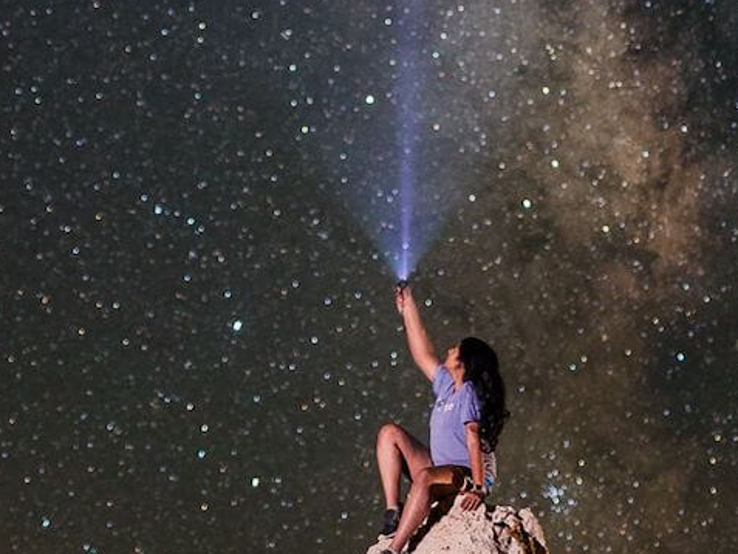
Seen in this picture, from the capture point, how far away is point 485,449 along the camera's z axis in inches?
286

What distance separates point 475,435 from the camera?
23.6 feet

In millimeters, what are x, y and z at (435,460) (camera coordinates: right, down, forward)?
(376, 1036, 7359)

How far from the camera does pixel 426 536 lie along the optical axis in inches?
277

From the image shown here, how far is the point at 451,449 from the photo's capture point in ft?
24.0

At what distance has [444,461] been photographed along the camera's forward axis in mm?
7311

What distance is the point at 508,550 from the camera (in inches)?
260

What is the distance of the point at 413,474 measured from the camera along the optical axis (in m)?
7.32

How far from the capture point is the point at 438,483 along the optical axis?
719cm

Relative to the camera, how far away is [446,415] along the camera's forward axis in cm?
738
